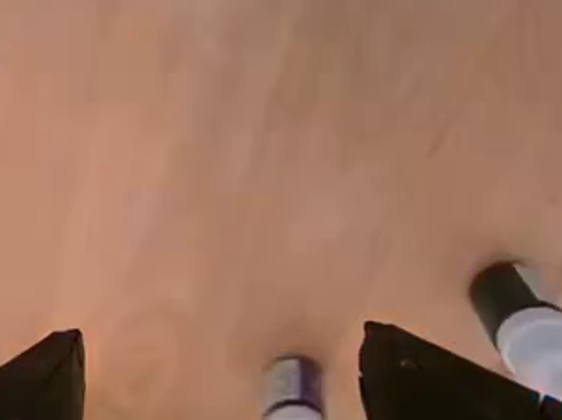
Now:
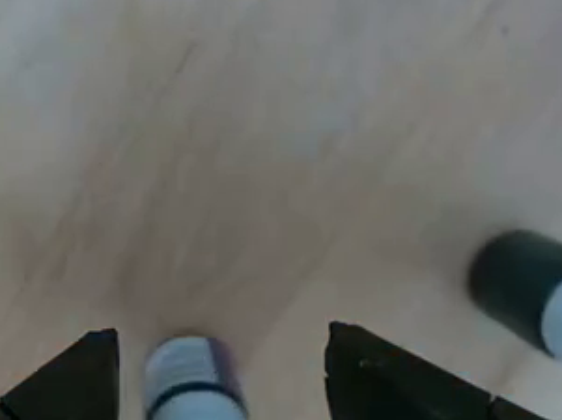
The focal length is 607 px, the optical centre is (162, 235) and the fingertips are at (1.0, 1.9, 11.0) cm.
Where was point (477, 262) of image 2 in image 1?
[476, 281]
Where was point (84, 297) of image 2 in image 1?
[218, 350]
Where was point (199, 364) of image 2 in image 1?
[290, 383]
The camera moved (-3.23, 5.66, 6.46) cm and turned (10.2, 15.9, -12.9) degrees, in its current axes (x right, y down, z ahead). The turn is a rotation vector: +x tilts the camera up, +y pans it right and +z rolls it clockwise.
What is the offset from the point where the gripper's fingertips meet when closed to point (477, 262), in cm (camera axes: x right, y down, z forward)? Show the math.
In image 1: (476, 281)
Lens distortion: small
Corrected for the turn = (476, 281) rotated by (-10.2, -15.9, 12.9) degrees = (265, 430)
Parallax in x = 265 - 477 = -212 px
Pixels from centre = 265 - 162 = 103 px
Depth = (focal length * move right - pixels from centre * move ahead) / parallax = (607 * (-3.23) - 103 * 6.46) / (-212) = (-1960.61 - 665.38) / (-212) = -2625.99 / (-212) = 12.4 cm
Right of the camera = (x - centre x) * depth / focal length = (477 - 162) * 12.4 / 607 = 6.4 cm
Down from the camera = (y - centre y) * depth / focal length = (262 - 235) * 12.4 / 607 = 0.6 cm
Offset = (right, down, depth) - fingertips = (6.4, 0.6, 12.4) - (1.0, 1.9, 11.0) = (5.4, -1.3, 1.4) cm
Would the fingertips close on that exact spot? no
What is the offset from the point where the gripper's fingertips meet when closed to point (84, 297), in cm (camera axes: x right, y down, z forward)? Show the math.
In image 1: (218, 350)
Lens distortion: small
Corrected for the turn = (218, 350) rotated by (-10.2, -15.9, 12.9) degrees = (5, 461)
Parallax in y = 461 - 297 = 164 px
Pixels from centre = 461 - 235 = 226 px
Depth = (focal length * move down - pixels from centre * move ahead) / parallax = (607 * 5.66 - 226 * 6.46) / 164 = (3435.62 - 1459.96) / 164 = 1975.66 / 164 = 12.0 cm
Right of the camera = (x - centre x) * depth / focal length = (84 - 162) * 12.0 / 607 = -1.5 cm
Down from the camera = (y - centre y) * depth / focal length = (297 - 235) * 12.0 / 607 = 1.2 cm
Offset = (right, down, depth) - fingertips = (-1.5, 1.2, 12.0) - (1.0, 1.9, 11.0) = (-2.5, -0.7, 1.0) cm
Would the fingertips close on that exact spot? maybe
